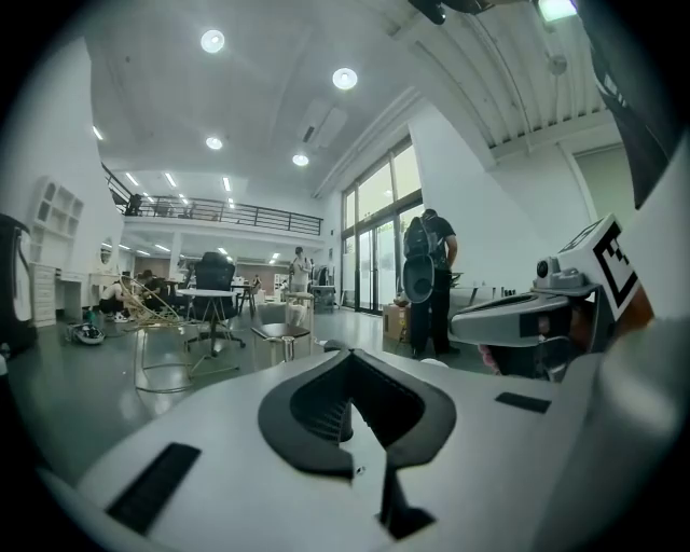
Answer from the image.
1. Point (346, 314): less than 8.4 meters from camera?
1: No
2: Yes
2
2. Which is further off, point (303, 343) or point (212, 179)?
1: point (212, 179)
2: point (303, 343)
1
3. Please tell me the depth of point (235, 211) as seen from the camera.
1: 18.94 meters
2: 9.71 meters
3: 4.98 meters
3
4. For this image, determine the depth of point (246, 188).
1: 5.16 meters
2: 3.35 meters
1
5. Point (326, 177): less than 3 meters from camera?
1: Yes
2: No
2
